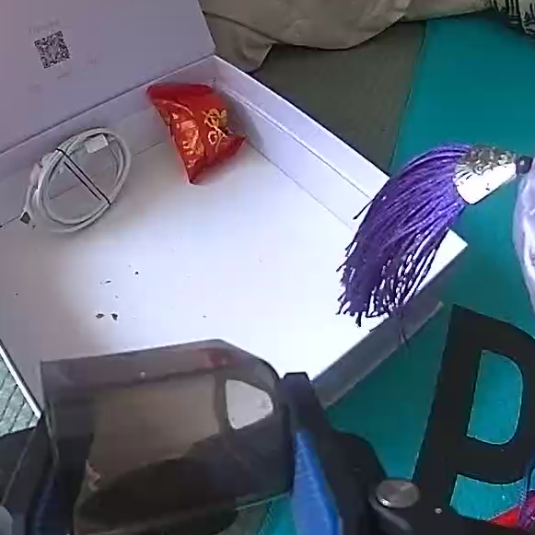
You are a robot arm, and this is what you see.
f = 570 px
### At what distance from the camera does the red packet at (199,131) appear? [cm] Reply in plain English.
In camera coordinates, the red packet at (199,131) has a depth of 44.5 centimetres.

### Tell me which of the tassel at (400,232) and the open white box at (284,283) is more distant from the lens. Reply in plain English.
Of the tassel at (400,232) and the open white box at (284,283), the camera is farther from the open white box.

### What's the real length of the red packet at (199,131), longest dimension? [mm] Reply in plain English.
At full length, the red packet at (199,131) measures close to 75 millimetres.

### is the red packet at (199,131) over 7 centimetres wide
no

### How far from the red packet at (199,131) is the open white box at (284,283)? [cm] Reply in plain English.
In the real scene, the open white box at (284,283) and the red packet at (199,131) are separated by 13.8 centimetres, point to point.

